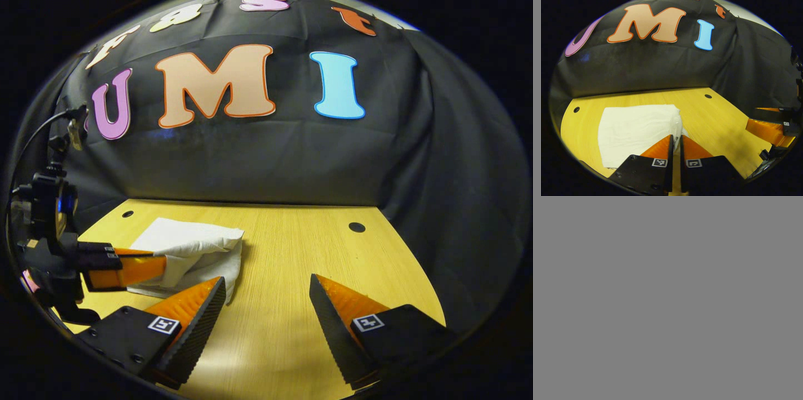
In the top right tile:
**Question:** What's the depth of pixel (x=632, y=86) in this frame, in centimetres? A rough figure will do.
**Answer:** about 41cm

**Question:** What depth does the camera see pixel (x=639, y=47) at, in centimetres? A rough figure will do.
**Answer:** about 30cm

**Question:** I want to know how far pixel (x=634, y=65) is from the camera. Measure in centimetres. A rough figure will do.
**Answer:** about 35cm

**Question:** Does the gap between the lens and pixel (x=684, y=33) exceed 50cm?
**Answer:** no

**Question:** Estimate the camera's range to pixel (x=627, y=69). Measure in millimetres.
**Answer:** about 347mm

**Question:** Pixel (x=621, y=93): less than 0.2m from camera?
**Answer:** no

